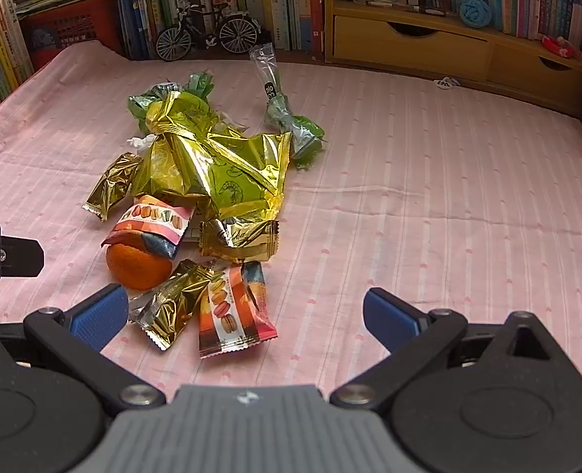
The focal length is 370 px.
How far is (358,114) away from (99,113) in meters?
0.36

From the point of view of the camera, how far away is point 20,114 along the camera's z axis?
1.457 ft

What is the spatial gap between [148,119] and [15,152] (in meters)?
0.28

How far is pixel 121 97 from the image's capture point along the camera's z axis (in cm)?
49.0

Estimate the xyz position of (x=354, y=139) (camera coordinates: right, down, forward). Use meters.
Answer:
(0.074, -0.110, 0.414)

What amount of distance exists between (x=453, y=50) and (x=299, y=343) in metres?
0.46

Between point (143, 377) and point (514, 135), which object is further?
point (514, 135)

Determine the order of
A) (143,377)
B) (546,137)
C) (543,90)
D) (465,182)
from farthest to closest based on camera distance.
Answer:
(543,90)
(546,137)
(465,182)
(143,377)

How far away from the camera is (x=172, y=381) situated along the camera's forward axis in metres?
0.26

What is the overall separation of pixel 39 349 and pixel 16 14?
2.536 feet

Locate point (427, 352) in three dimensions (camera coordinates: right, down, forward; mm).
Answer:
(30, 25, 73)

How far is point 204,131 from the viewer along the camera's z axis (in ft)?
1.15

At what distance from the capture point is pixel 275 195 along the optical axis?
1.127 feet

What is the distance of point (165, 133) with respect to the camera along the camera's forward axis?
12.46 inches

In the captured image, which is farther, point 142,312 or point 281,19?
point 281,19

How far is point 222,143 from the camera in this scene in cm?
35.9

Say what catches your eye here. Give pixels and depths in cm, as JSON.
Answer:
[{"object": "pink-clothed desk", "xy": [427, 180], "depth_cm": 37.2}]

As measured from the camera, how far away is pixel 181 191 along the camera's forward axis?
0.31 metres
